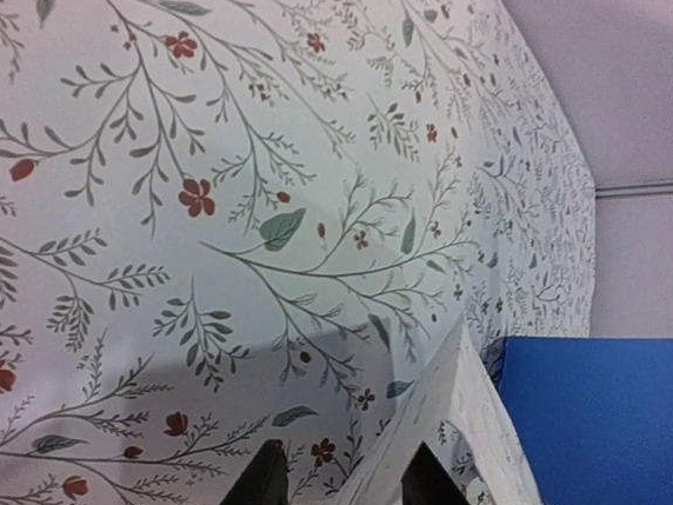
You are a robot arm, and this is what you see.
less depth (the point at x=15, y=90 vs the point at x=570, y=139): point at x=15, y=90
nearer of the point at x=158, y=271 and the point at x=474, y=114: point at x=158, y=271
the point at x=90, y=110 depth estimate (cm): 13.8
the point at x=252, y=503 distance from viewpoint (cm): 6.4
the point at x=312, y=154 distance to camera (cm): 22.2
